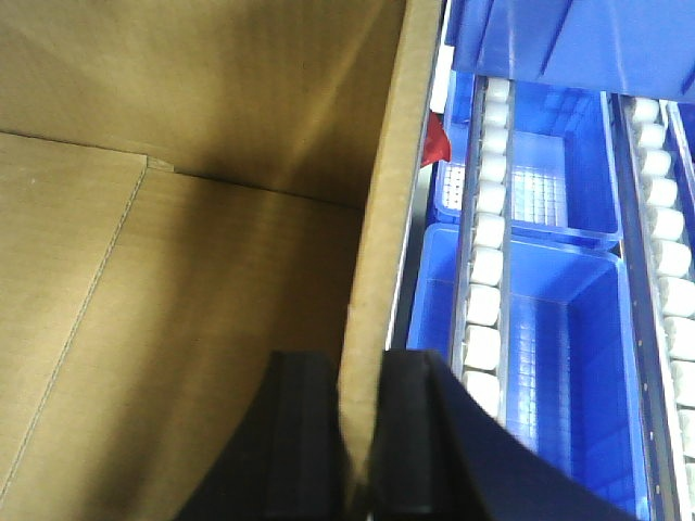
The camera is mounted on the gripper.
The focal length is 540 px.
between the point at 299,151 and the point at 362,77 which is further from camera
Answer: the point at 299,151
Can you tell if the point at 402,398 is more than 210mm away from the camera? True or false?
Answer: false
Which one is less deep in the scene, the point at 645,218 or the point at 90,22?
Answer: the point at 90,22
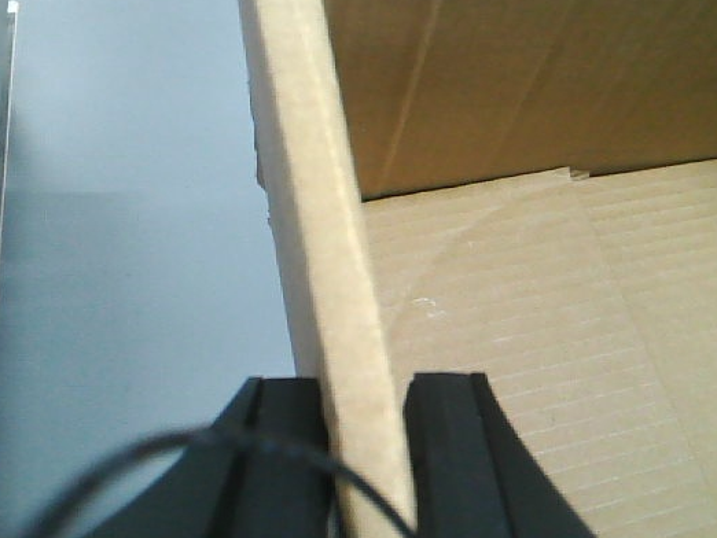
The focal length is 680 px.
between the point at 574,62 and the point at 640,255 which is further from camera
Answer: the point at 640,255
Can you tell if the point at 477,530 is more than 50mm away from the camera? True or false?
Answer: true
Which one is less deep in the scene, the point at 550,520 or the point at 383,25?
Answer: the point at 550,520
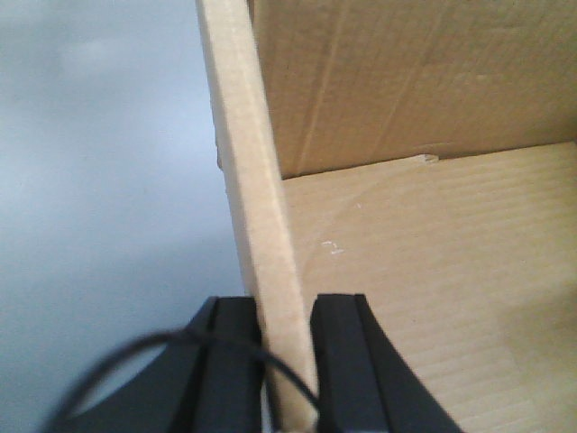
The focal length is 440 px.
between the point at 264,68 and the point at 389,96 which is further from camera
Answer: the point at 389,96
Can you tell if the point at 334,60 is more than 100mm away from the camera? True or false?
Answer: true
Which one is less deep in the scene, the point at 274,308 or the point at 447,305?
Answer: the point at 274,308
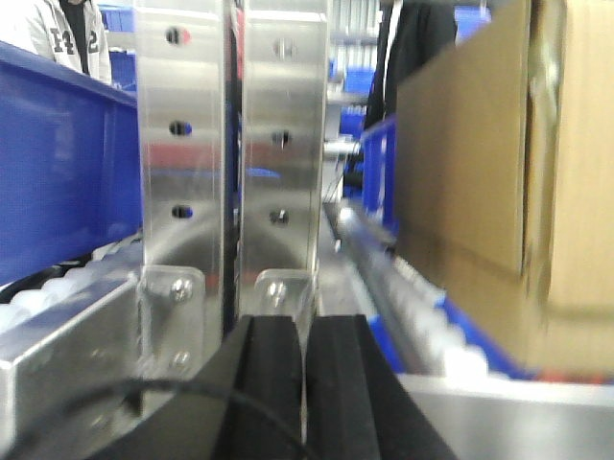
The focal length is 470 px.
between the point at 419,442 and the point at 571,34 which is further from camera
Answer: the point at 571,34
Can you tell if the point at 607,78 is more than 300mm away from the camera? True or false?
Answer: false
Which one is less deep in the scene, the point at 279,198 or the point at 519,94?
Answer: the point at 519,94
